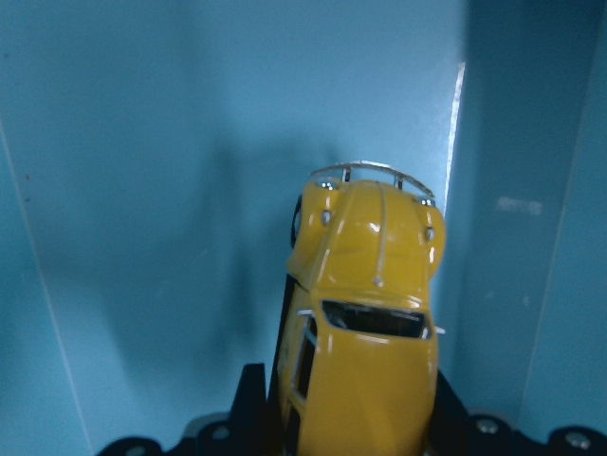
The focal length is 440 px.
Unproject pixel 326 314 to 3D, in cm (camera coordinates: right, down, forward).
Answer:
(0.5, 2.3, 11.4)

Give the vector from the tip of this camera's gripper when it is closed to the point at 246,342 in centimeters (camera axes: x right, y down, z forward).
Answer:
(-3.8, -1.0, 2.6)

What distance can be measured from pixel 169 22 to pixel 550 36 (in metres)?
0.136

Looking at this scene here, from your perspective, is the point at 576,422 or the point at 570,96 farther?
the point at 576,422

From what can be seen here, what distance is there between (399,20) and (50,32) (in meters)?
0.111

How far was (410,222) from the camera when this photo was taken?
4.98 inches

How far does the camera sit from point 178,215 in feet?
0.526

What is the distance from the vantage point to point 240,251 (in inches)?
6.70

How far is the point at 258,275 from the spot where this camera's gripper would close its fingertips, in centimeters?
5.3

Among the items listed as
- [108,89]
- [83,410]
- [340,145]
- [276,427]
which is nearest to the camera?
[276,427]

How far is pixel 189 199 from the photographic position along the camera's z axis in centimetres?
15.9

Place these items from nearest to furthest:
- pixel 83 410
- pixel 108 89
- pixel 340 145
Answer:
pixel 108 89
pixel 340 145
pixel 83 410

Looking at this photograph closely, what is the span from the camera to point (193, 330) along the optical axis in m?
0.179

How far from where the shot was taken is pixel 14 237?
14.7 centimetres

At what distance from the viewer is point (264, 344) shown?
18.8 cm

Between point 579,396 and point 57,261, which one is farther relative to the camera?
point 579,396

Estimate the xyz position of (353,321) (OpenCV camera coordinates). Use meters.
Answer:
(0.012, 0.025, 0.116)

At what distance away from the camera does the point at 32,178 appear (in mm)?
146

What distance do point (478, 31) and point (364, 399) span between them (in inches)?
5.14

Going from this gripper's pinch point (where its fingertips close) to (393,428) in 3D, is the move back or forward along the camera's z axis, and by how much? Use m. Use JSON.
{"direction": "back", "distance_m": 0.051}

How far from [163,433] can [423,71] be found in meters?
0.187

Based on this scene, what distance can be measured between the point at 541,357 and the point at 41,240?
0.229 meters

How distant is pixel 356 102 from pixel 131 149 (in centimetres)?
8.0

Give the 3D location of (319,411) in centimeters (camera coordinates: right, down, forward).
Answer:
(0.2, 4.5, 10.6)

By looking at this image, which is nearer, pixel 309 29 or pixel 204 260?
pixel 309 29

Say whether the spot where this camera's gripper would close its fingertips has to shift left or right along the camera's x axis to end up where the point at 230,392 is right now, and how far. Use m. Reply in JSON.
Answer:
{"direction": "left", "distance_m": 0.046}

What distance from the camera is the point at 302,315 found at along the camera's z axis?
120 millimetres
